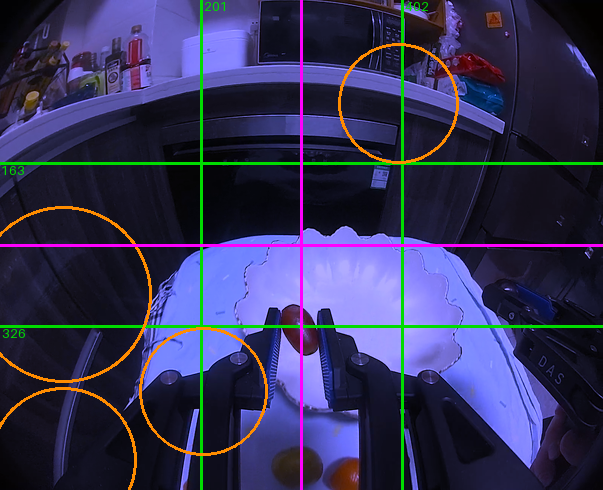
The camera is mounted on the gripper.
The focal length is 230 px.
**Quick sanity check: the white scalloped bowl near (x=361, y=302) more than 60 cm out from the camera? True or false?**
False.

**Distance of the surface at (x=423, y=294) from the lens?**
Roughly 29.7 cm.

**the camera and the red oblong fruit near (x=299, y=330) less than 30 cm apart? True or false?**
True.

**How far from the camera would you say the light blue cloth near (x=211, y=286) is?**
Roughly 34.2 cm.

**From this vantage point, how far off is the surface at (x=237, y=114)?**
Roughly 43.2 cm.

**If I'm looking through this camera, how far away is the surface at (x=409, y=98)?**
Roughly 38.4 cm.

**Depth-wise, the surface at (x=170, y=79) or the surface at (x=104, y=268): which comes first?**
The surface at (x=104, y=268).

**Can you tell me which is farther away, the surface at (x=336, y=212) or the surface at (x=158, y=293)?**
The surface at (x=336, y=212).

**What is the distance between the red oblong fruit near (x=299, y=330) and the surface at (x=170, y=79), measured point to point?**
Roughly 86.8 cm.

